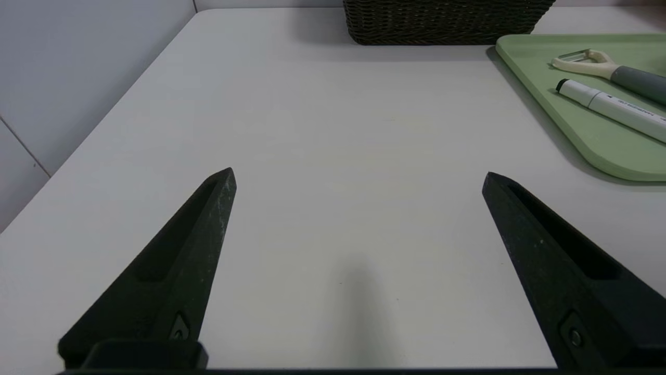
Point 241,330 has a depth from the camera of 17.6 cm.
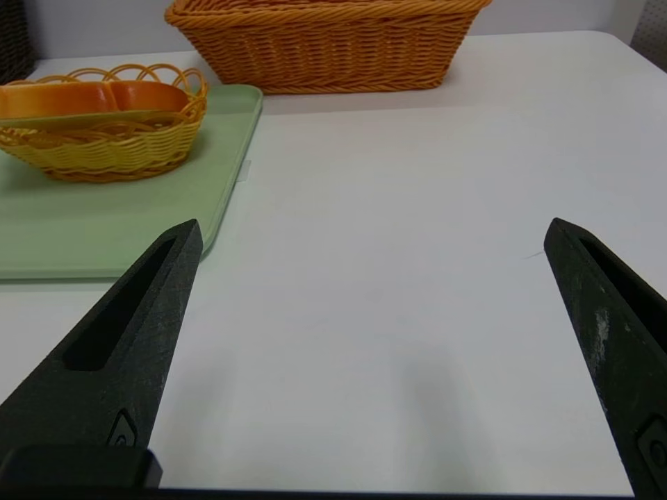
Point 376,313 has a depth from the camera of 24.0 cm.
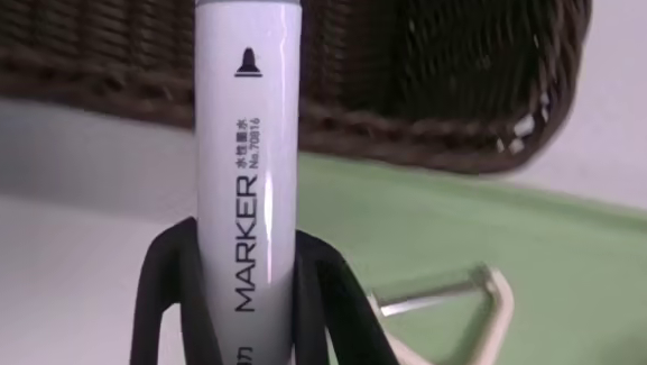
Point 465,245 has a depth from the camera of 34.0 cm.
